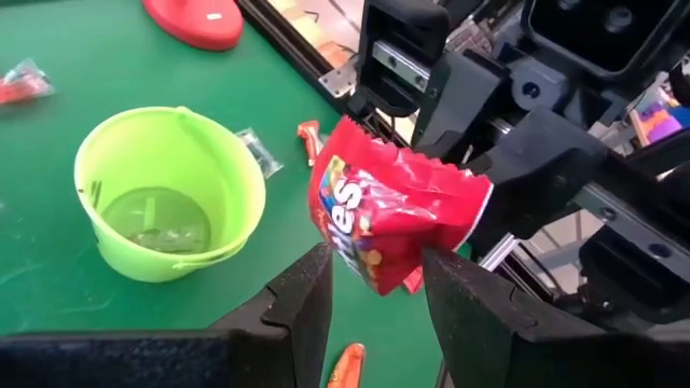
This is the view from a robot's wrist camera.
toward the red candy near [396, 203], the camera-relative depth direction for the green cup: closer
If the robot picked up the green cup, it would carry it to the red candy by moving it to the right in the frame.
